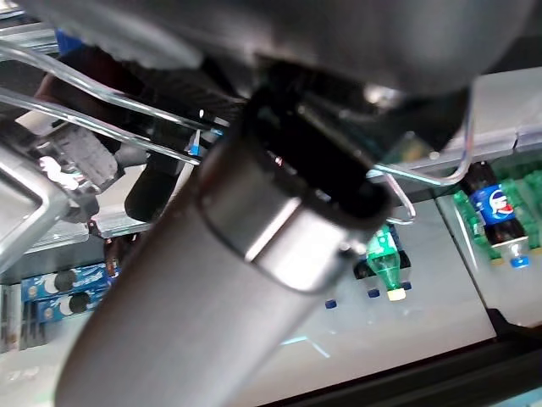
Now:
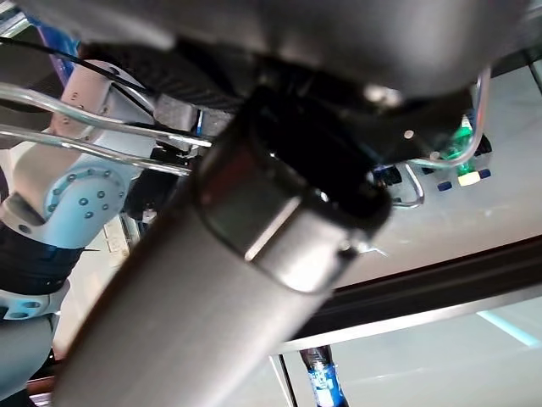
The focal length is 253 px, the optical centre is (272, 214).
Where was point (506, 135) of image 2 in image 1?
[421, 252]
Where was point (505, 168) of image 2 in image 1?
[423, 283]
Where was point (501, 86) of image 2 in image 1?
[416, 211]
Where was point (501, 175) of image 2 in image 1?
[420, 289]
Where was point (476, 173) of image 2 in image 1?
[402, 289]
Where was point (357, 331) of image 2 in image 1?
out of view
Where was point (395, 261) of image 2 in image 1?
[329, 370]
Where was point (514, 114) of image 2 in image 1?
[426, 236]
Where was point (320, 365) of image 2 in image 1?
out of view
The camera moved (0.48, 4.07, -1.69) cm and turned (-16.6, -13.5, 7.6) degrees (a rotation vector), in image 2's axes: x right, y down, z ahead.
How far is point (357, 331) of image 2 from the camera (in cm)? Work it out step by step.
Match in image 1: out of view, so can't triangulate
Depth ≈ 41.2 cm
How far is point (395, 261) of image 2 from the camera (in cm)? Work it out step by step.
Match in image 1: (329, 370)
Lens distortion: small
Corrected for the turn = (329, 370) rotated by (16.6, 13.5, -7.6) degrees = (401, 279)
Parallax in y = 279 - 261 = 18 px
Pixels from centre = 279 - 214 = 65 px
Depth = (focal length * move down - pixels from centre * move ahead) / parallax = (253 * 4.07 - 65 * (-1.69)) / 18 = (1029.71 - (-109.85)) / 18 = 1139.56 / 18 = 63.3 cm
